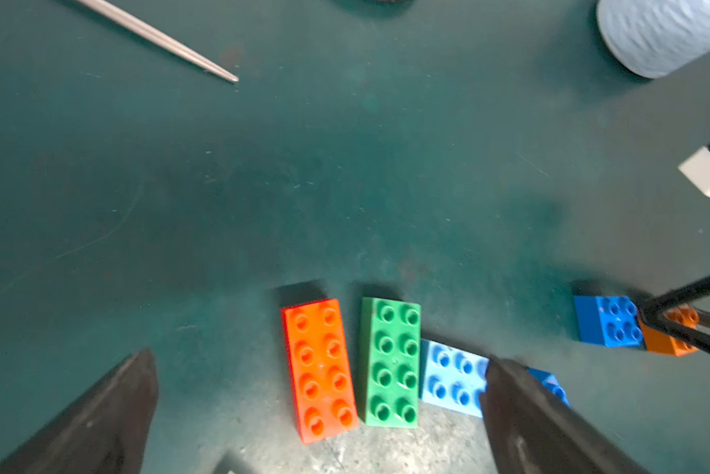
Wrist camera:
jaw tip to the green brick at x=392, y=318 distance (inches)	4.6
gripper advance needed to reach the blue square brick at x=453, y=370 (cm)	7.6
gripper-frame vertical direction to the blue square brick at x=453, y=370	down
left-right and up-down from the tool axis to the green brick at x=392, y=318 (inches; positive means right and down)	1.6, 2.7
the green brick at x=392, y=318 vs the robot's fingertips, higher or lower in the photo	higher
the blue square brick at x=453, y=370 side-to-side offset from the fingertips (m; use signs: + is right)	0.080
